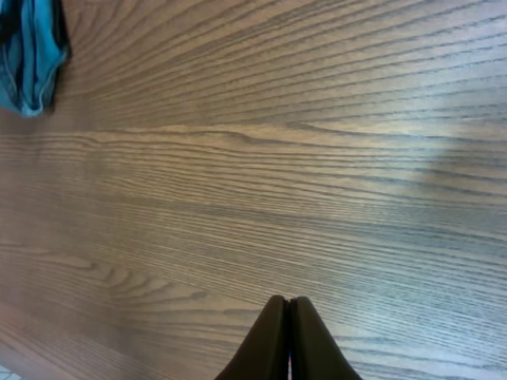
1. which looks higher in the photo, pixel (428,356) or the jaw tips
the jaw tips
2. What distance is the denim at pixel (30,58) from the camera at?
around 372 millimetres
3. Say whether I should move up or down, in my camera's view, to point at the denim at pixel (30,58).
up
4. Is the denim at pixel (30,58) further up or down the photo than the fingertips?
up
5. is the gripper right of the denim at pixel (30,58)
yes
